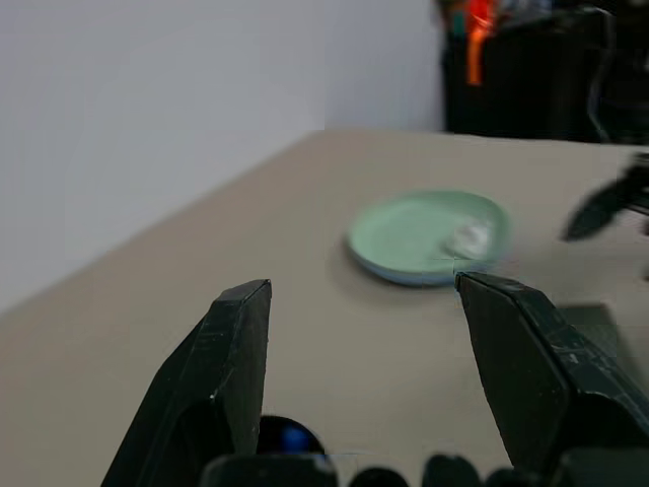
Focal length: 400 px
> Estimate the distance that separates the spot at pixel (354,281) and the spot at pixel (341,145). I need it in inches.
18.4
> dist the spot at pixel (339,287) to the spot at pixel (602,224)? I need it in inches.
9.9
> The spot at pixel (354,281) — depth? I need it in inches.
17.7
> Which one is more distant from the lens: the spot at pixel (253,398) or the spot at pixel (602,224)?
spot at pixel (602,224)
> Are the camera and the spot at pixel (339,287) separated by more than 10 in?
yep
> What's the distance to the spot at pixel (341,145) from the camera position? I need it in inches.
33.1
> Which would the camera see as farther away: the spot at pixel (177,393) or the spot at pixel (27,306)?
spot at pixel (27,306)
